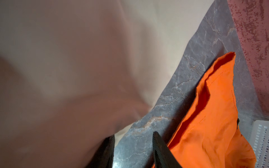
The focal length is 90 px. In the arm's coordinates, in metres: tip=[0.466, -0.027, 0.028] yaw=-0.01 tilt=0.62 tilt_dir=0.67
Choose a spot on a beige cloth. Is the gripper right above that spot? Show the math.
Beige cloth: pixel (73, 65)
Going straight down, the gripper lands at: (126, 130)
Error right in the image ≈ -0.048 m
Error up in the image ≈ 0.066 m
Image right, in the arm's axes = (cos(yaw), sin(yaw)) = (cos(-0.01), sin(-0.01)) = (1.000, -0.010)
Image up, in the arm's axes = (-sin(yaw), cos(yaw)) = (0.010, 1.000)
Move = error right × image right + error up × image up = -0.048 × (1.000, -0.010) + 0.066 × (0.010, 1.000) = (-0.047, 0.066) m
Goal = tip + move = (0.466, -0.027) + (-0.047, 0.066) = (0.419, 0.039) m
Length of the move = √((-0.047)² + 0.066²) = 0.081 m
Lined up (within 0.02 m)? 0.081 ≥ 0.02, so no
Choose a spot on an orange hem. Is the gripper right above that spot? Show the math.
Orange hem: pixel (211, 108)
Going straight down, the gripper lands at: (126, 130)
Error right in the image ≈ 0.190 m
Error up in the image ≈ -0.009 m, ignoring height (the point only appears above the landing spot because of the viewpoint)
Image right, in the arm's axes = (cos(yaw), sin(yaw)) = (cos(-0.01), sin(-0.01)) = (1.000, -0.010)
Image up, in the arm's axes = (-sin(yaw), cos(yaw)) = (0.010, 1.000)
Move = error right × image right + error up × image up = 0.190 × (1.000, -0.010) + (-0.009) × (0.010, 1.000) = (0.190, -0.011) m
Goal = tip + move = (0.466, -0.027) + (0.190, -0.011) = (0.656, -0.038) m
Length of the move = √(0.190² + (-0.011)²) = 0.190 m
Lined up (within 0.02 m)? 0.190 ≥ 0.02, so no
